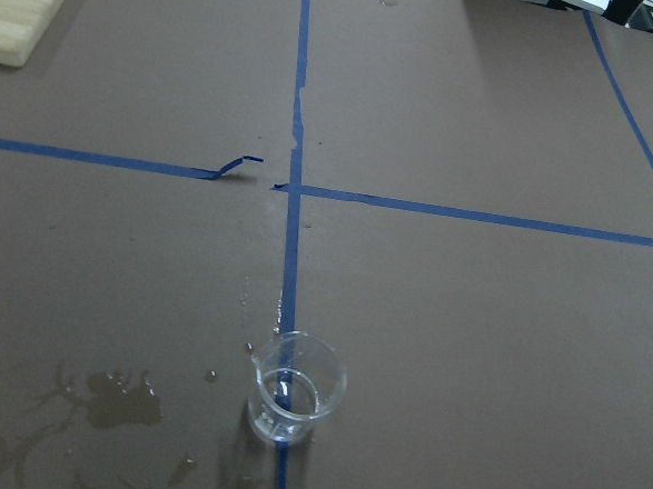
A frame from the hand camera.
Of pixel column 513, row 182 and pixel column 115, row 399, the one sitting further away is pixel column 513, row 182.
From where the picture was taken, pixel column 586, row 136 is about 56.7 cm away.
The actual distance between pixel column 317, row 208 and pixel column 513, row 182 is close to 20.4 cm.
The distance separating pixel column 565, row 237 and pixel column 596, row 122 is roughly 19.6 cm.
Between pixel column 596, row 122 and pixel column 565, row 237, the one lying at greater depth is pixel column 596, row 122.
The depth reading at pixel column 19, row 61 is 42.2 cm.
